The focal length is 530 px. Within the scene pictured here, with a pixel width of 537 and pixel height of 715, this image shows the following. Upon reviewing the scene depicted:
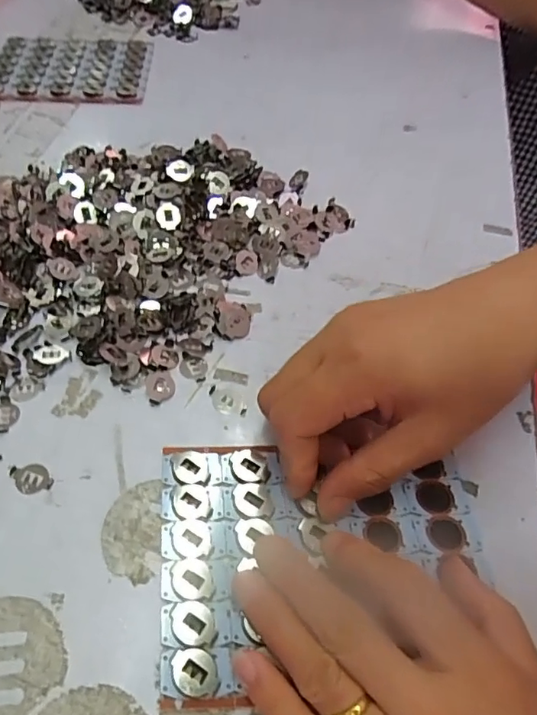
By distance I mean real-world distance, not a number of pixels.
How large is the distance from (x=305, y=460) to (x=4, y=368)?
0.18 meters

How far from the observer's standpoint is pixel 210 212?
38.4cm

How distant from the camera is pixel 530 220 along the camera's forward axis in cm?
72.7

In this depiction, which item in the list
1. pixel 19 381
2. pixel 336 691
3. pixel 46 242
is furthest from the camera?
pixel 46 242

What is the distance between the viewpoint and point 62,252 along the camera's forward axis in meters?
0.34

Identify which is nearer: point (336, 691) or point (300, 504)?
point (336, 691)

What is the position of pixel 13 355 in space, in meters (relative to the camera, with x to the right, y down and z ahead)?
(-0.152, -0.001, 0.295)

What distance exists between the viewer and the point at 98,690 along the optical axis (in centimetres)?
20.1

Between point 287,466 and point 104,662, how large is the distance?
4.78 inches

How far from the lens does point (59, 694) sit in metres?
0.20

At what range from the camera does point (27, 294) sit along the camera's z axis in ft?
1.04

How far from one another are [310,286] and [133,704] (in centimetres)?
25.8

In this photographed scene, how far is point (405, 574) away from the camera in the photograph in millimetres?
210

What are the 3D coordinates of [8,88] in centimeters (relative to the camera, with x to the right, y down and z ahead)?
(-24.0, -24.5, 46.8)

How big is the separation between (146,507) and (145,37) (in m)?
0.52

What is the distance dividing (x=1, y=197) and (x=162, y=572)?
27.6cm

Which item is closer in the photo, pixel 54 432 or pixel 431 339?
pixel 431 339

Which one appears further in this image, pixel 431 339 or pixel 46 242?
pixel 46 242

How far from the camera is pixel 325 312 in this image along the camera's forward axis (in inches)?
13.53

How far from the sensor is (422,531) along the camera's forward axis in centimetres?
25.9

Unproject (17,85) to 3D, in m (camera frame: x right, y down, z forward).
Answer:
(-0.232, -0.248, 0.471)

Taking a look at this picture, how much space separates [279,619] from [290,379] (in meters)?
0.10

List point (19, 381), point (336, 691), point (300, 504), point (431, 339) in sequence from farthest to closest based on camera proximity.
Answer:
point (19, 381) > point (300, 504) > point (431, 339) > point (336, 691)
